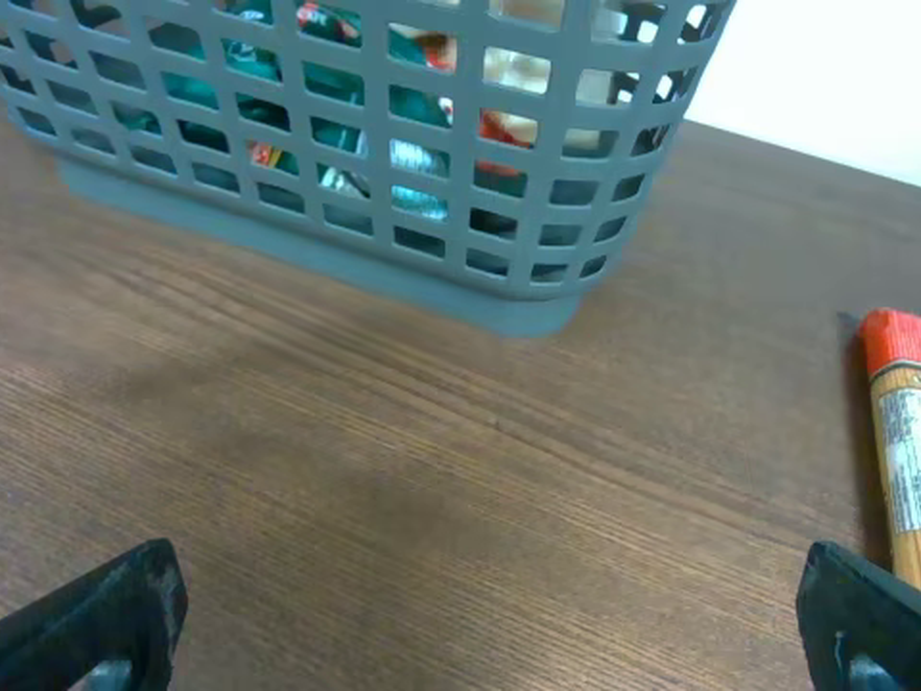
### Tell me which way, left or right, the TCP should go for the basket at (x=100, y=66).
left

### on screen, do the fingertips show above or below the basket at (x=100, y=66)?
below

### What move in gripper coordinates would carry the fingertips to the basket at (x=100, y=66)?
184 mm left; 69 mm up; 240 mm forward

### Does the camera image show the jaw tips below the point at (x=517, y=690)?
no

